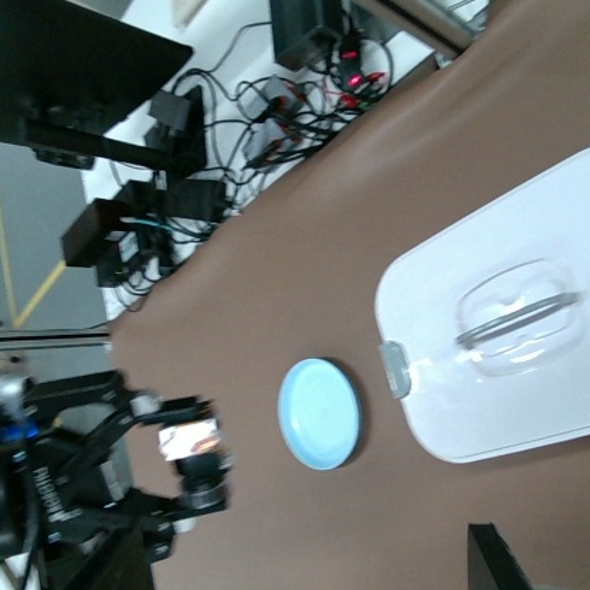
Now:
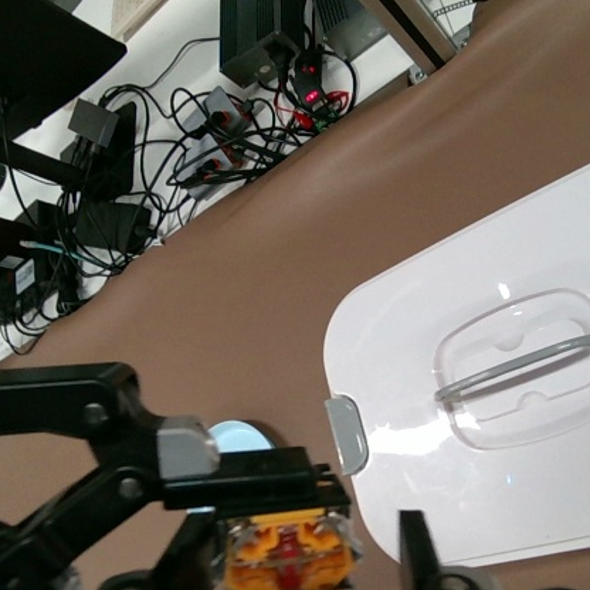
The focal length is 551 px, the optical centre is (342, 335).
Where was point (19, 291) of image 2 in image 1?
[124, 259]
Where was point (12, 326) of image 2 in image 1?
[121, 288]
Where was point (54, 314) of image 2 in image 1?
[156, 276]
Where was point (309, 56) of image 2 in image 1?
[349, 42]
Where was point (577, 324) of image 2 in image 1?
[556, 284]
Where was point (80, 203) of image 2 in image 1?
[166, 180]
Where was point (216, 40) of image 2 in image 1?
[267, 24]
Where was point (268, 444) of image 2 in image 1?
[342, 375]
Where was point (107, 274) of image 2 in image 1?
[196, 241]
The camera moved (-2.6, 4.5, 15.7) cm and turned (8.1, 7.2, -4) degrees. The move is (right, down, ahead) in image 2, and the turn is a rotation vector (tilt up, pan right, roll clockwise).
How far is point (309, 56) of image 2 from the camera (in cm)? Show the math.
In image 1: (349, 42)
Lens distortion: small
With the camera's turn undone = (349, 42) rotated by (-8.1, -7.2, 4) degrees = (298, 133)
Disparity in y = 133 - 56 = 77 px
Pixels from centre = 133 - 335 = -202 px
Depth = (focal length * move down - pixels from centre * move ahead) / disparity = (551 * 4.5 - (-202) * 15.7) / 77 = (2479.5 - (-3171.4)) / 77 = 5650.9 / 77 = 73.4 cm
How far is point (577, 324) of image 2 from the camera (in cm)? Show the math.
In image 1: (556, 284)
Lens distortion: small
With the camera's turn undone = (556, 284) rotated by (-8.1, -7.2, 4) degrees = (480, 375)
Disparity in x = 480 - 577 = -97 px
Pixels from centre = 480 - 342 = 138 px
Depth = (focal length * move right - pixels from centre * move ahead) / disparity = (551 * (-2.6) - 138 * 15.7) / (-97) = (-1432.6 - 2166.6) / (-97) = -3599.2 / (-97) = 37.1 cm
